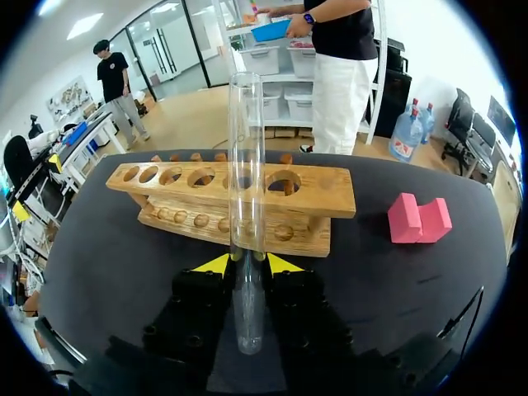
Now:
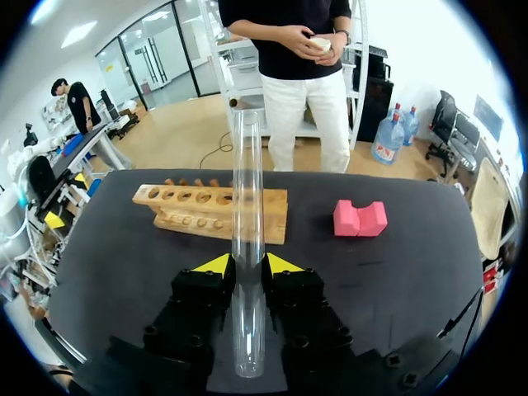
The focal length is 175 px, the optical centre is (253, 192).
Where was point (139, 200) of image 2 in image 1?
[114, 184]
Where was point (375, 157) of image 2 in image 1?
[393, 153]
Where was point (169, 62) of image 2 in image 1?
[178, 52]
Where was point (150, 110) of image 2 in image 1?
[159, 101]
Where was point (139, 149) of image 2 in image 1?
[147, 140]
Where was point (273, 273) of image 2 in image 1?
on the gripper
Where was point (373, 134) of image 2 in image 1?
[391, 130]
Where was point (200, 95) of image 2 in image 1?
[210, 86]
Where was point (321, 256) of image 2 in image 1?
[377, 273]
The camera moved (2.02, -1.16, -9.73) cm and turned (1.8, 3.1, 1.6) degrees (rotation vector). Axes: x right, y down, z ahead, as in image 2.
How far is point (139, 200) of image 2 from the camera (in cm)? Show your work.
Same point in image 1: (114, 184)
Lens distortion: too large to triangulate
Depth ≈ 23.4 cm
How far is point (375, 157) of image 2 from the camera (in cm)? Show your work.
Same point in image 1: (393, 153)
Lens distortion: too large to triangulate
Depth ≈ 132.9 cm
